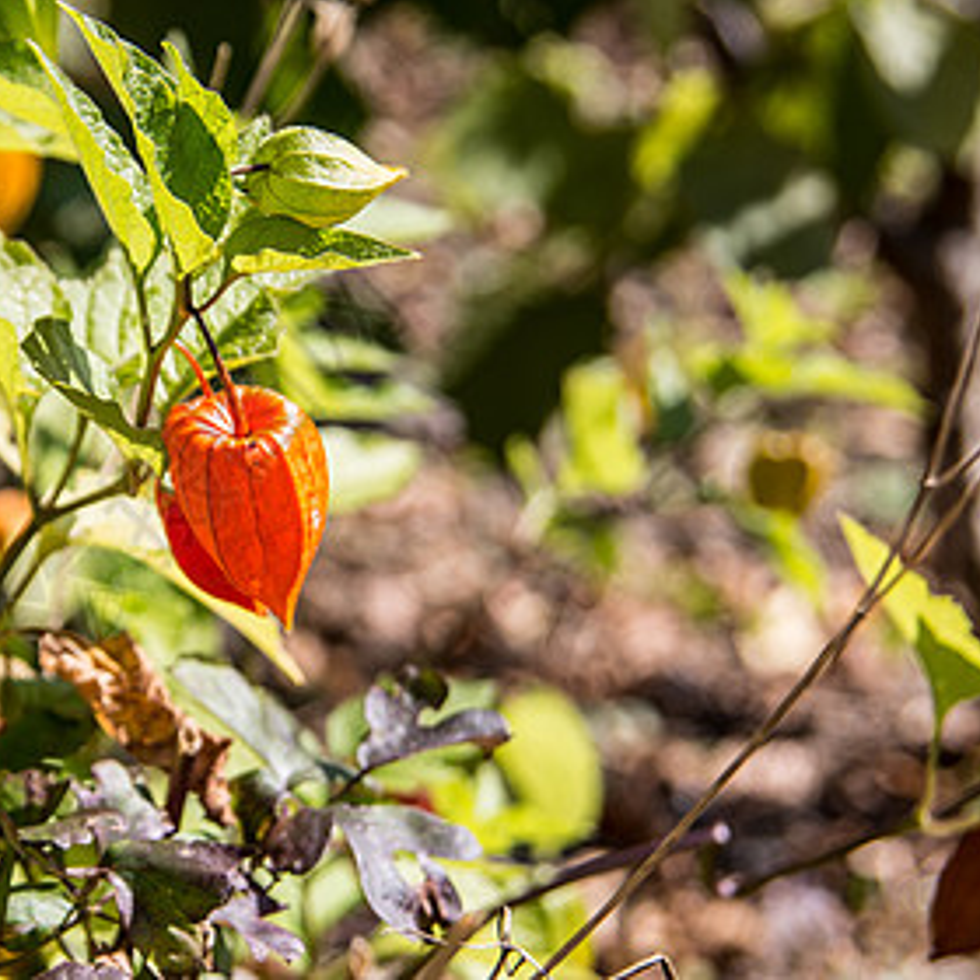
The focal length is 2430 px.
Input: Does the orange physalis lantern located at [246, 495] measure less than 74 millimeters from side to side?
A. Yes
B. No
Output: A
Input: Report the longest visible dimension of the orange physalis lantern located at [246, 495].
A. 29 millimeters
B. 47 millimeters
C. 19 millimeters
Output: B
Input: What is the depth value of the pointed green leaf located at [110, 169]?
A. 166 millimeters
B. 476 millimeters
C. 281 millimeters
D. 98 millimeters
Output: B
